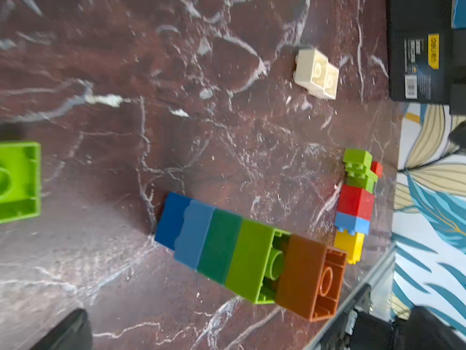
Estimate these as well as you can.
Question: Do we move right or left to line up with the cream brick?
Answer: Right.

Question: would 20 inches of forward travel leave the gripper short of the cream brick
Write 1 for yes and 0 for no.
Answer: 0

